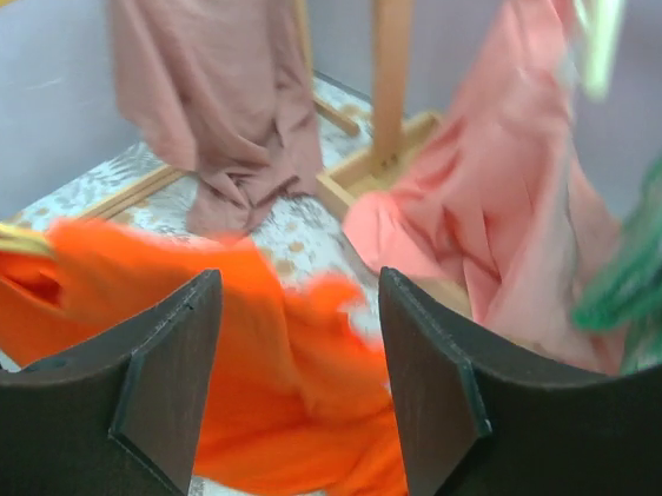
From the tips of the fingers, how far is it to the green cloth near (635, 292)? A rough figure will do. Something like 0.32 metres.
